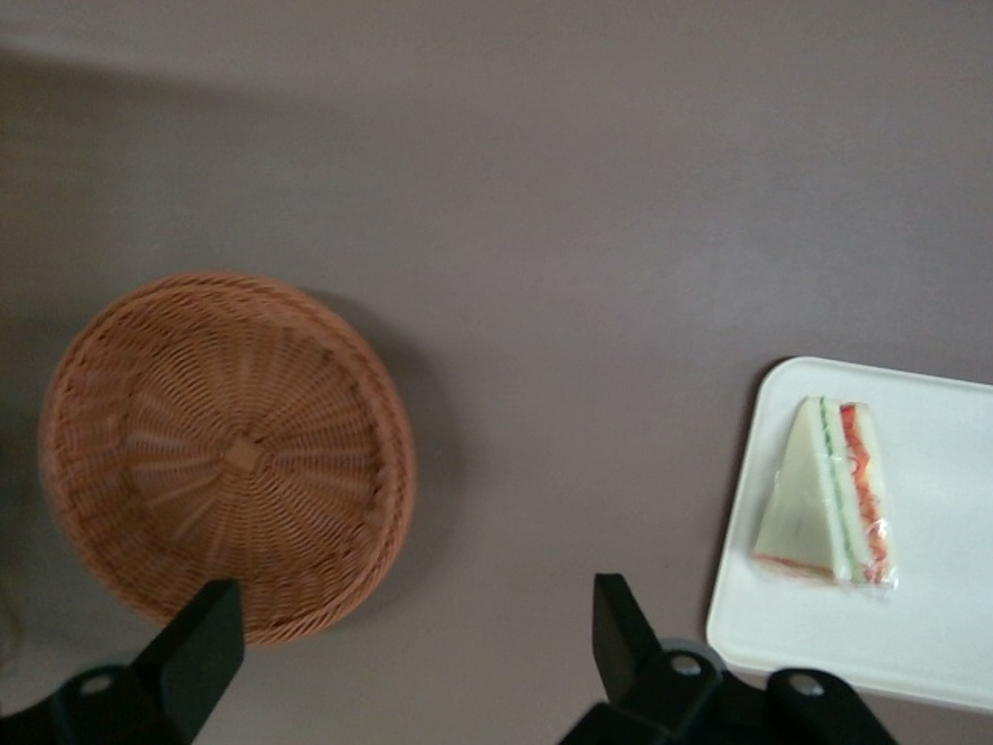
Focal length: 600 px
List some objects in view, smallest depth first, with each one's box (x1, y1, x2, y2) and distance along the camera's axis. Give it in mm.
- wrapped sandwich: [754, 397, 897, 587], 469 mm
- white tray: [708, 357, 993, 711], 491 mm
- brown wicker basket: [40, 273, 416, 644], 494 mm

